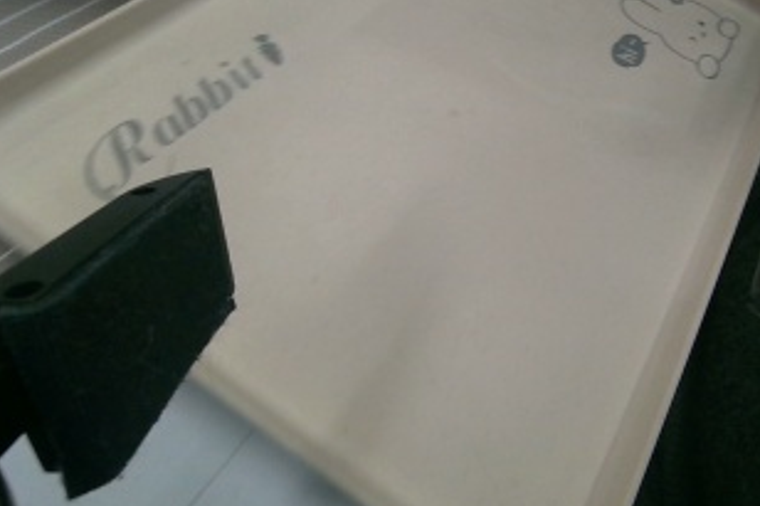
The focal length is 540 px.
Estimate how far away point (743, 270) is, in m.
0.255
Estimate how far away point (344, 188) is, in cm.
21.5
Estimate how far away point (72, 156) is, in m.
0.195
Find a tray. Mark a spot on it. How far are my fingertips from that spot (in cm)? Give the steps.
Where the fingertips would meet: pixel (480, 216), depth ≈ 10.8 cm
Tray: pixel (428, 191), depth ≈ 22.3 cm
Ahead = object depth - fingertip depth = 22.3 - 10.8 = 11.5 cm
Right of the fingertips ≈ -1.7 cm
Down from the fingertips ≈ -1.5 cm
Straight-line distance = √(ahead² + right² + down²) = √(11.5² + (-1.7)² + (-1.5)²) = 11.7 cm
